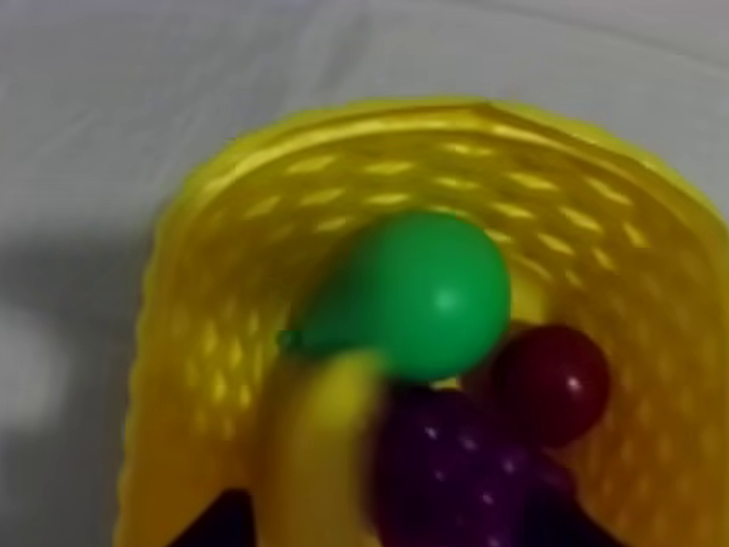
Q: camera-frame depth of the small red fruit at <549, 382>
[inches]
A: around 10.5in
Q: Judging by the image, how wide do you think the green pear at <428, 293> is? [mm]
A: around 75mm
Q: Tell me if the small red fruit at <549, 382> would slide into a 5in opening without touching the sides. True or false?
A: true
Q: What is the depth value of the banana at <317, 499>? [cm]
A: around 25.2cm
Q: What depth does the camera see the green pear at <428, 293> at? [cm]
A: around 25.6cm
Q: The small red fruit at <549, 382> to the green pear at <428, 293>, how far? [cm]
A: around 6.4cm
